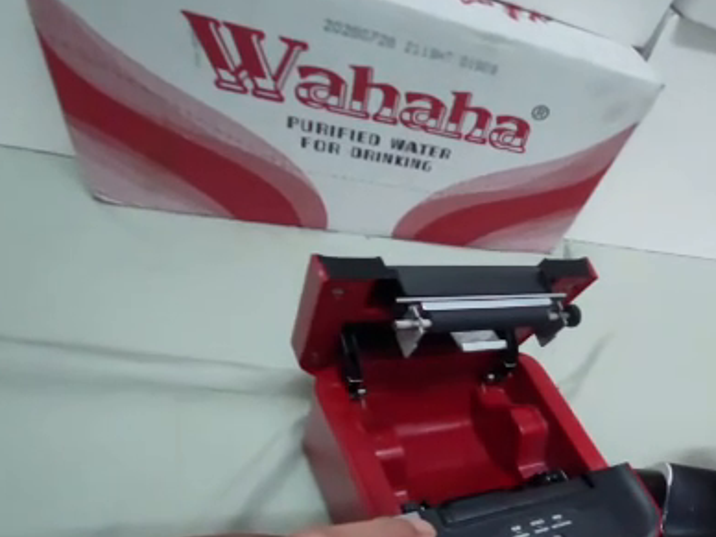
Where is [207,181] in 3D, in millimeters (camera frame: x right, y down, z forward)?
(-89, -65, 473)

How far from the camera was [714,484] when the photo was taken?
0.994ft

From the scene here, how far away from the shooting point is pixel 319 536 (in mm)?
163

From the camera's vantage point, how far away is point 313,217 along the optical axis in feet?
1.631

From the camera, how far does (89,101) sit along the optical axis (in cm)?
43.1

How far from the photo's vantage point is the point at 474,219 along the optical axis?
1.642 ft

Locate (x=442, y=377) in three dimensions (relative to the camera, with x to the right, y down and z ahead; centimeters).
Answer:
(4.2, 7.4, 32.5)

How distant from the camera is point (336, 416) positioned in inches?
10.03

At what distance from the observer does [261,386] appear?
13.75 inches

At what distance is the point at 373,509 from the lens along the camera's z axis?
0.217m

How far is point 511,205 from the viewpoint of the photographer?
19.23 inches
